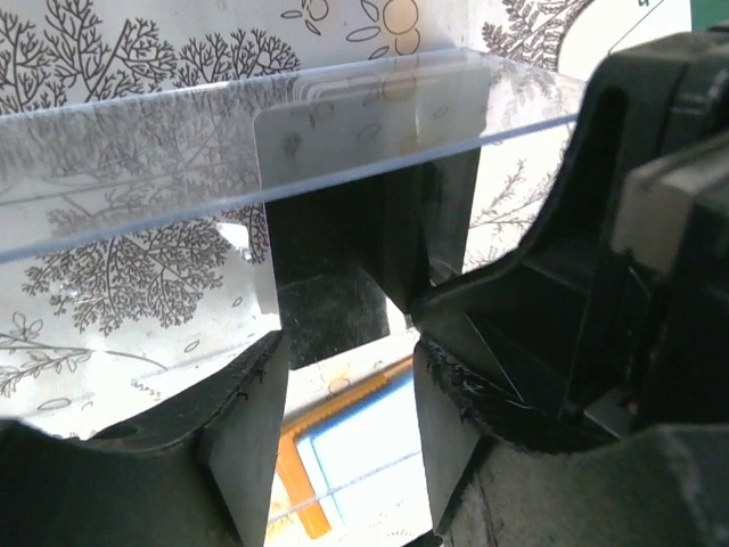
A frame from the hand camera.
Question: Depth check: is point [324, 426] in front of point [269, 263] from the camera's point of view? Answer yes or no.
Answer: No

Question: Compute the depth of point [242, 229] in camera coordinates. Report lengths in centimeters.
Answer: About 14.7 centimetres

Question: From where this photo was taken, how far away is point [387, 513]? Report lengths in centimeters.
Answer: About 29.0 centimetres

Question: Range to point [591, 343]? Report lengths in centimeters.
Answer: About 8.2 centimetres

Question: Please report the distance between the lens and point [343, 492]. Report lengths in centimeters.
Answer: About 24.4 centimetres

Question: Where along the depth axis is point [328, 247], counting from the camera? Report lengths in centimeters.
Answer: About 16.4 centimetres

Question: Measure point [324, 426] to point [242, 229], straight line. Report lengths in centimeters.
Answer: About 9.9 centimetres

